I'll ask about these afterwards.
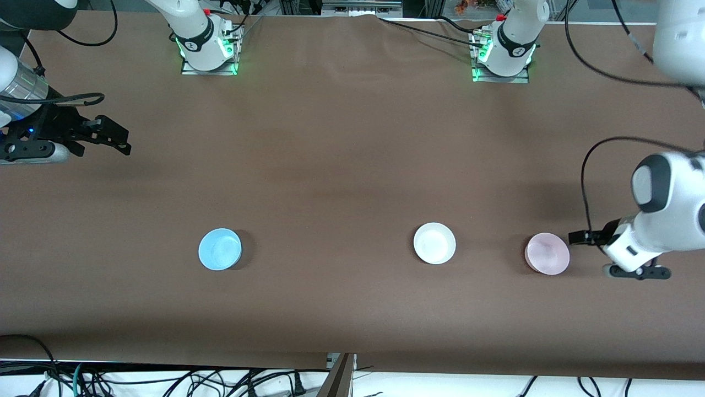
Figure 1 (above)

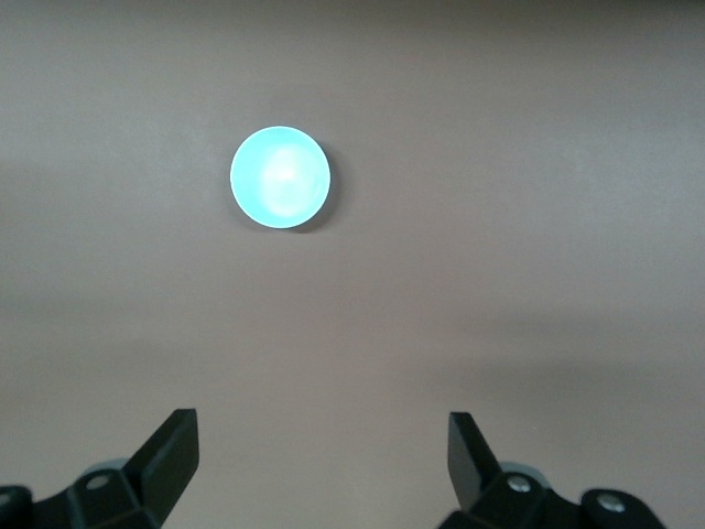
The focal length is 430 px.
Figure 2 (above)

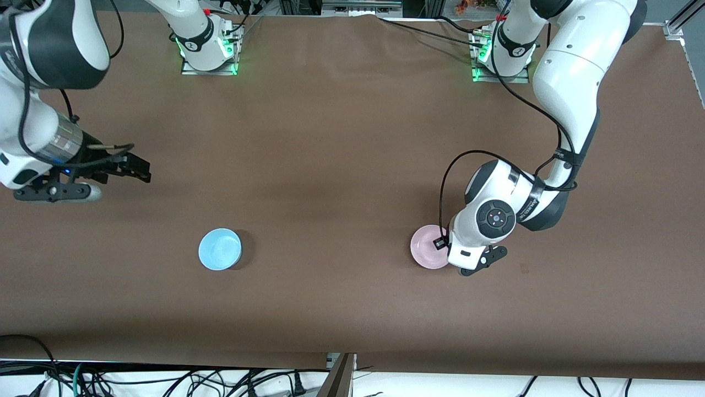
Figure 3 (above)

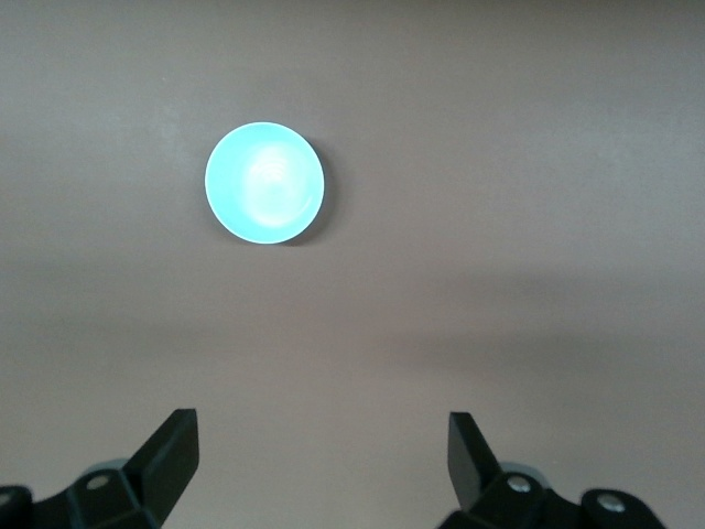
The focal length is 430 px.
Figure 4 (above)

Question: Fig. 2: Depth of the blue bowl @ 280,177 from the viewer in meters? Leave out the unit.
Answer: 0.553

